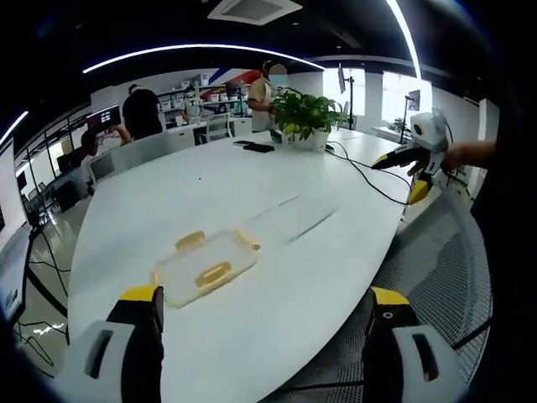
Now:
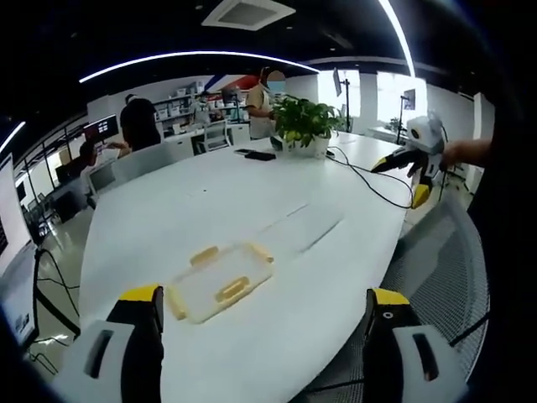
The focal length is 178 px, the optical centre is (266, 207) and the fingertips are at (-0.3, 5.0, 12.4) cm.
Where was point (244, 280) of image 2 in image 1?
[226, 266]
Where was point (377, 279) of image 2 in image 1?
[370, 273]
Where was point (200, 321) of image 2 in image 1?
[181, 306]
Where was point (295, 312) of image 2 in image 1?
[279, 302]
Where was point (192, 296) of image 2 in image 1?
[173, 279]
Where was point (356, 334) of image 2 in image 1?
[345, 330]
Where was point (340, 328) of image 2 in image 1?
[330, 324]
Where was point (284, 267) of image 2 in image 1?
[271, 255]
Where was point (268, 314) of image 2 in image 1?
[250, 302]
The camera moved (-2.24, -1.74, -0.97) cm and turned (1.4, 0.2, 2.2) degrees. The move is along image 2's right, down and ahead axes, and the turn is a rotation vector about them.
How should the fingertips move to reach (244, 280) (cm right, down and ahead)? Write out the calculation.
Match in image 1: (226, 266)
Lens distortion: small
Without the rotation = (226, 266) rotated by (-1.4, -0.2, -2.2) degrees = (227, 272)
Shift in x = 227 - 244 = -17 px
Pixels from centre = 227 - 266 = -39 px
Depth = (focal length * move right - pixels from centre * move ahead) / shift = (178 * (-2.24) - (-39) * (-0.97)) / (-17) = (-398.72 - 37.83) / (-17) = -436.55 / (-17) = 25.7 cm
Right of the camera ≈ -3.4 cm
Down from the camera ≈ 11.3 cm
Offset = (right, down, depth) - fingertips = (-3.4, 11.3, 25.7) - (-0.3, 5.0, 12.4) = (-3.1, 6.3, 13.3) cm
Between the fingers? no
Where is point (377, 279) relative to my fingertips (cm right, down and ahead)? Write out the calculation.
Match in image 1: (370, 273)
Lens distortion: too large to triangulate
Depth ≈ 26.0 cm
Right of the camera ≈ 20.2 cm
Down from the camera ≈ 13.0 cm
Offset = (right, down, depth) - fingertips = (20.2, 13.0, 26.0) - (-0.3, 5.0, 12.4) = (20.5, 8.0, 13.6) cm
Between the fingers? no
